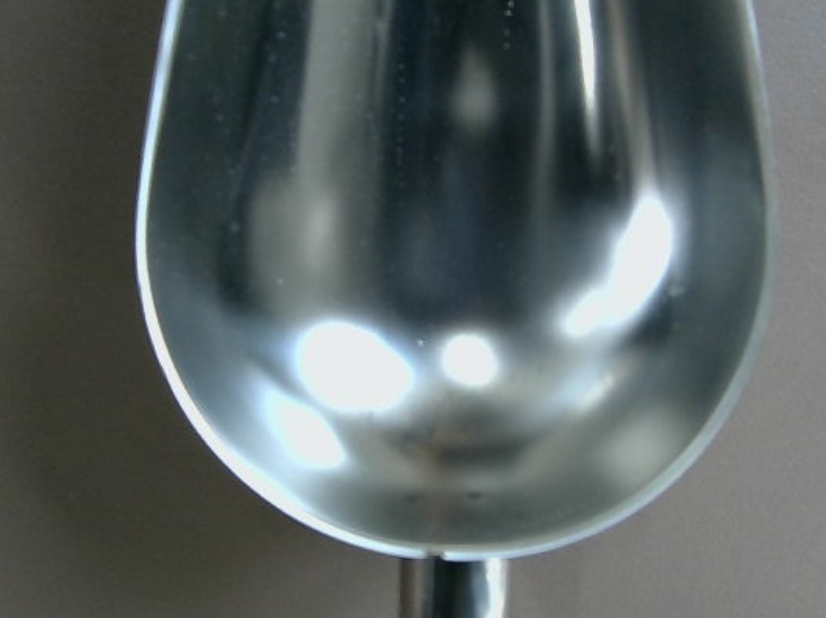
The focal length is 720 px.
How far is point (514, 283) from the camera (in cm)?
13.3
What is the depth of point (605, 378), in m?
0.129
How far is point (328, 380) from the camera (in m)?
0.127
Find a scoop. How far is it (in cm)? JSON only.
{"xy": [453, 237], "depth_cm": 13.4}
